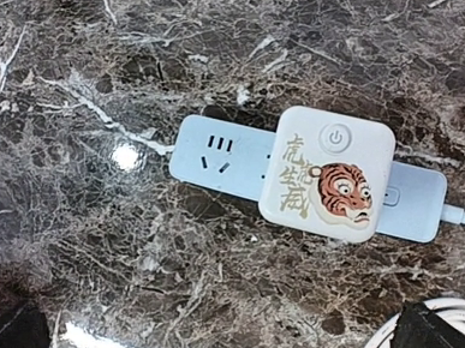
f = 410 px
Q1. Is the straight-line separation between the white tiger-printed cube adapter and the gripper's fingertips more than 5 centimeters?
1: Yes
2: No
A1. 1

Q2. in this photo, which way does the light blue power strip have to slide to end up at the white tiger-printed cube adapter: right or left?
1: right
2: left
A2. 1

